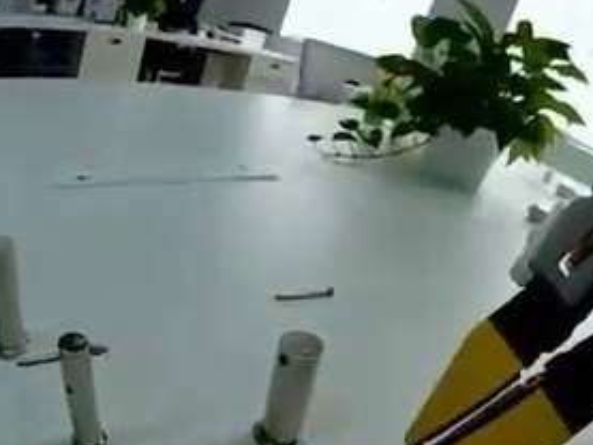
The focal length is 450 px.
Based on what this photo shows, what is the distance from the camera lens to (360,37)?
3.423 metres

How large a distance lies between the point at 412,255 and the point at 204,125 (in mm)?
453

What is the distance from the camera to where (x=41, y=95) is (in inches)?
28.48

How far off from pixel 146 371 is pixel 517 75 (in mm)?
751

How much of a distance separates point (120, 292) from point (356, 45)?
353.1 cm

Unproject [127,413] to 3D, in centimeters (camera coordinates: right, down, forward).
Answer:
(-9.1, 9.3, 20.6)

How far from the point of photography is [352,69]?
5.848ft

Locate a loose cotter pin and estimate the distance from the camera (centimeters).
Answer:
[302,294], 35.1 centimeters

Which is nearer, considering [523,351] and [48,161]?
[523,351]

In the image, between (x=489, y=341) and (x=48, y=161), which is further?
(x=48, y=161)

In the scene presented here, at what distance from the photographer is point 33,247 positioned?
1.032ft

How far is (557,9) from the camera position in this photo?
6.896 feet

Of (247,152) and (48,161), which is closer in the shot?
(48,161)

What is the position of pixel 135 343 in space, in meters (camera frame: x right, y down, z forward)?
(-0.099, 0.069, 0.255)

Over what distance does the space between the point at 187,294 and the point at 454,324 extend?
0.728ft

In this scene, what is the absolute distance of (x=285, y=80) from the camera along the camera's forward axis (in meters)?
3.398

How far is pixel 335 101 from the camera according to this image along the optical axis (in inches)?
68.87

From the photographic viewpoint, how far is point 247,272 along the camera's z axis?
1.185 feet
